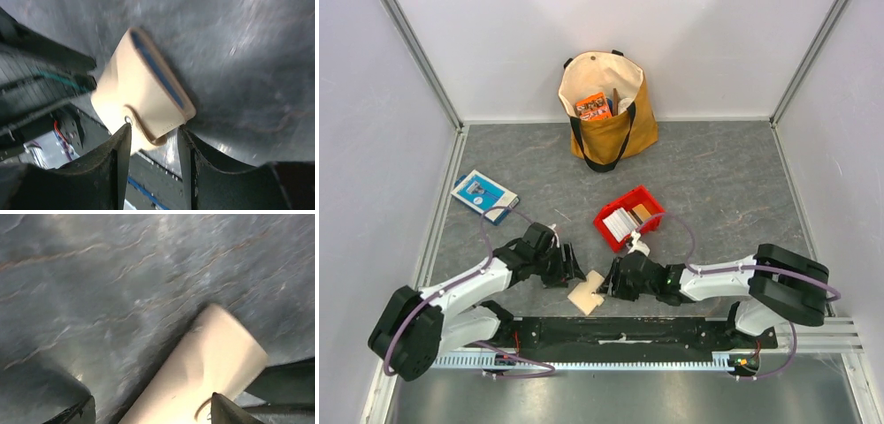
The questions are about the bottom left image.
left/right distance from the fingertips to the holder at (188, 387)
2.1 centimetres to the right
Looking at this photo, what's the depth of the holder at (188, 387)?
16.2 centimetres
